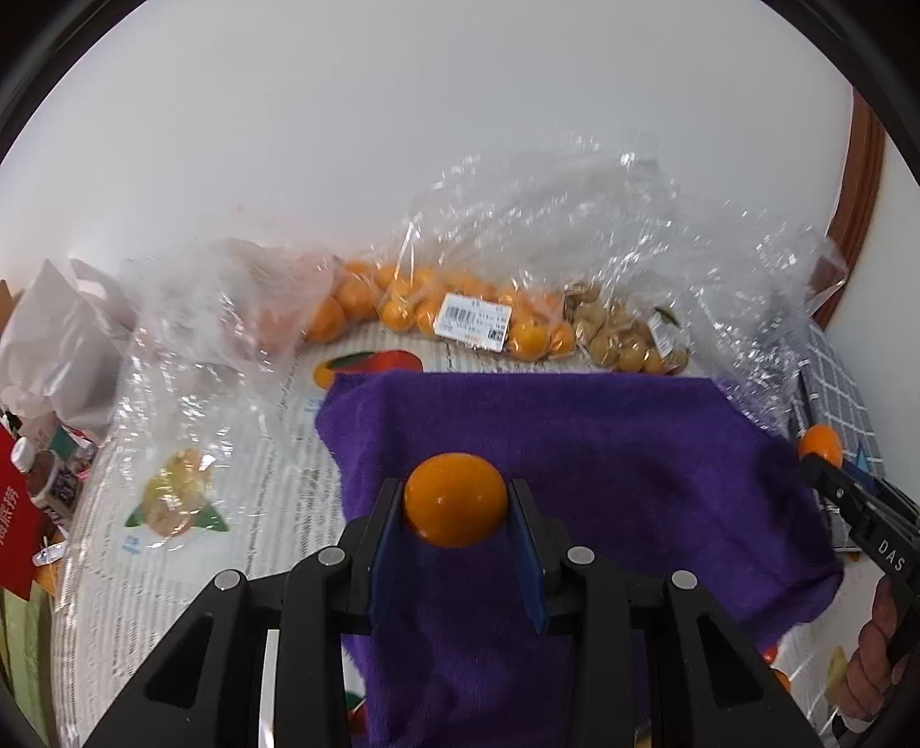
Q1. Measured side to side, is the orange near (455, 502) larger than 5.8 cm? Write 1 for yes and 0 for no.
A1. 0

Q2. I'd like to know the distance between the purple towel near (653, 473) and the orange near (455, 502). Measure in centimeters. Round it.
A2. 18 cm

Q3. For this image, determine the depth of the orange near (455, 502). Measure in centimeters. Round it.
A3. 10 cm

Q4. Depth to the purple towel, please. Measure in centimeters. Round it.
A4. 21 cm

